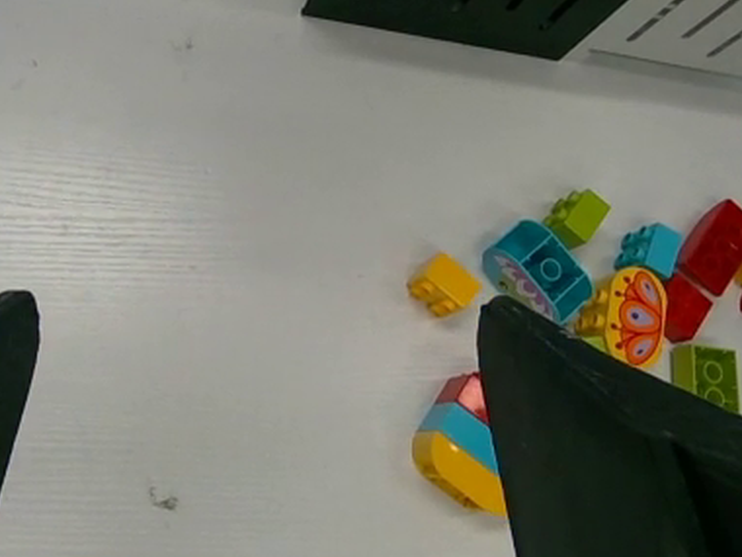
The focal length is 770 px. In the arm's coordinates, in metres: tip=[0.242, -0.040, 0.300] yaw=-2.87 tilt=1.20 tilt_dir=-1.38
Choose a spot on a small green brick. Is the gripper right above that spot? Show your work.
Small green brick: pixel (580, 212)
Going straight down, the gripper lands at: (162, 412)
Gap right in the image ≈ 0.249 m
Gap up in the image ≈ 0.122 m
Image right, in the arm's axes = (cos(yaw), sin(yaw)) = (cos(-2.87), sin(-2.87)) = (-0.963, -0.268)
Image up, in the arm's axes = (-sin(yaw), cos(yaw)) = (0.268, -0.963)
Move = gap right × image right + gap up × image up = 0.249 × (-0.963, -0.268) + 0.122 × (0.268, -0.963) = (-0.207, -0.184) m
Target = tip + move = (0.242, -0.040) + (-0.207, -0.184) = (0.035, -0.224) m
Length of the move = √((-0.207)² + (-0.184)²) = 0.277 m
Lined up (within 0.02 m)? 0.277 ≥ 0.02, so no
